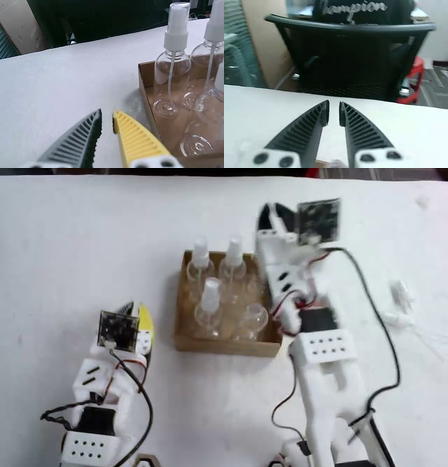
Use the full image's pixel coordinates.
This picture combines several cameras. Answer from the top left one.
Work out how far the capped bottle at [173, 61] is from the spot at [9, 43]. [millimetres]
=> 1854
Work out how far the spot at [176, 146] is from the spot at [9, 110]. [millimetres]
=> 363
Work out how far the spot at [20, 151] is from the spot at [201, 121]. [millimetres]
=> 302
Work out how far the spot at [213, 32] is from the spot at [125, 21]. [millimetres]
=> 554
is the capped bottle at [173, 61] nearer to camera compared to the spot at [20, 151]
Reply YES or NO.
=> YES.
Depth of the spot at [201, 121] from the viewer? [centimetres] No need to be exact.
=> 21
